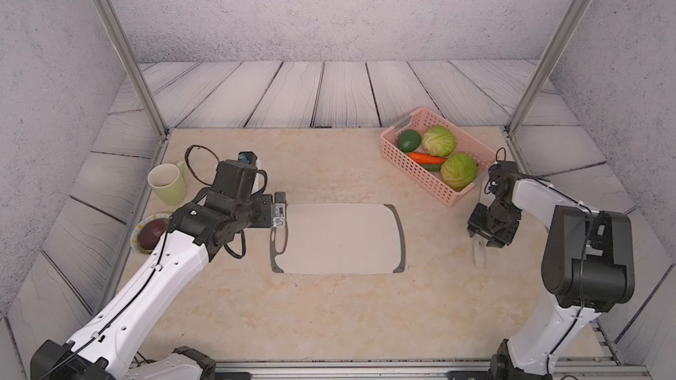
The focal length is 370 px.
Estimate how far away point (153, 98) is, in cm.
116.9
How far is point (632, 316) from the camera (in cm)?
80.7
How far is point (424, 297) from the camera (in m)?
0.88
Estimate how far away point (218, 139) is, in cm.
122.6
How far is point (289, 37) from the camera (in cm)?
102.4
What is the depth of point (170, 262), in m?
0.49
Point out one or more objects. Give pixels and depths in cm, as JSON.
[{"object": "orange carrot", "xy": [423, 159], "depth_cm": 111.6}, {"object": "dark green avocado", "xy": [408, 140], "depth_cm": 115.0}]
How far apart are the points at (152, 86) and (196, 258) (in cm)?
79.9
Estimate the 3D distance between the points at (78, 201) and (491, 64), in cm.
114.7
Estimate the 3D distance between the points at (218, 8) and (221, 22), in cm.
4.2
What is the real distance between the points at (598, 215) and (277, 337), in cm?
65.4
